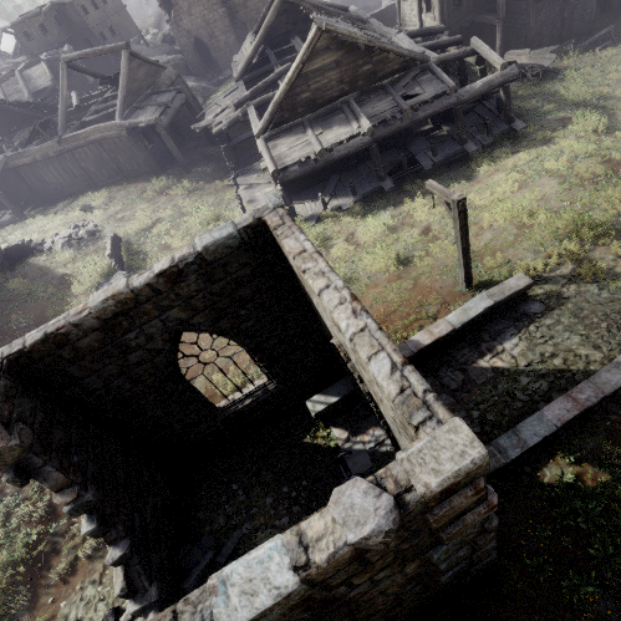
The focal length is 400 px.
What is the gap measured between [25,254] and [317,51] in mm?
17350

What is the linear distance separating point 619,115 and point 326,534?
866 inches

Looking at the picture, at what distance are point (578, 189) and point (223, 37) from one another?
4350 cm

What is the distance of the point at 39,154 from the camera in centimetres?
2683

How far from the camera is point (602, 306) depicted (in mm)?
9277

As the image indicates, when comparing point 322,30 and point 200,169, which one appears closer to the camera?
point 322,30

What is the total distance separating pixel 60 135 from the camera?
85.6 ft

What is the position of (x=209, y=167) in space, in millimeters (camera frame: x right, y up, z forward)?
(-6485, 9344, 26374)

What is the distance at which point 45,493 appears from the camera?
1140cm

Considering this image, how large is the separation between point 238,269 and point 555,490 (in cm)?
730

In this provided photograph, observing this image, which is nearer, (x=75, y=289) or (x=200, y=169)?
(x=75, y=289)

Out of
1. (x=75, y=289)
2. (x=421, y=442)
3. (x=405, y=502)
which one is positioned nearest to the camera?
(x=405, y=502)

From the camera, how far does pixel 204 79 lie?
44.1 metres

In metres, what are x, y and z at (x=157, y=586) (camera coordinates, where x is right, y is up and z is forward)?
(-2.77, -5.05, 7.57)

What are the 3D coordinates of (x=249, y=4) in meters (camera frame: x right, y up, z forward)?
(-6.39, 32.77, 42.72)

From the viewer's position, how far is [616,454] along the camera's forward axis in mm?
6854

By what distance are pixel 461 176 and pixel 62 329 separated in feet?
53.9

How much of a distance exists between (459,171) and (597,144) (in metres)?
5.37

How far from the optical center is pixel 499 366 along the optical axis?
949 centimetres

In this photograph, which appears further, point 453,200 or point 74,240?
point 74,240

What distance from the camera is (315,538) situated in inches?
140

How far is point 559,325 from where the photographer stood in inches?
372

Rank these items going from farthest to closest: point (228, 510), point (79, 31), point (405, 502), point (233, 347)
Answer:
point (79, 31) → point (233, 347) → point (228, 510) → point (405, 502)
